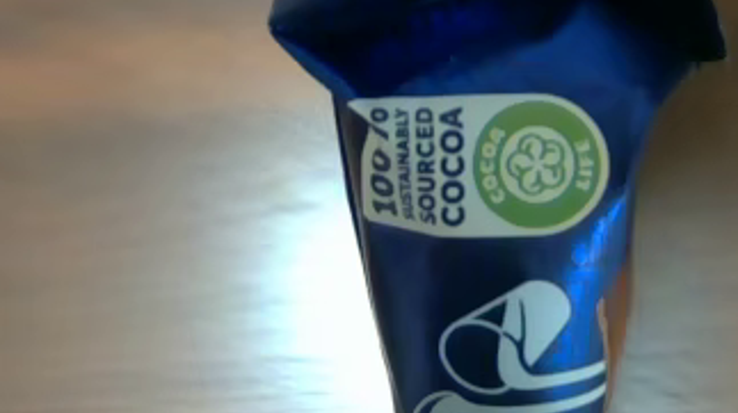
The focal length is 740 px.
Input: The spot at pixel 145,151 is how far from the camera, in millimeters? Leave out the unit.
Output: 130
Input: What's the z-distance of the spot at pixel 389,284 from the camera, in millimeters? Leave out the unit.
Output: 60
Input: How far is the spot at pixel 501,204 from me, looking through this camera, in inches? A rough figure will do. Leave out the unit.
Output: 2
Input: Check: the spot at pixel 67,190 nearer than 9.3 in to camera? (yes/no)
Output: yes
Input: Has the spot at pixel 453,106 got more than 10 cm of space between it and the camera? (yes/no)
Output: no
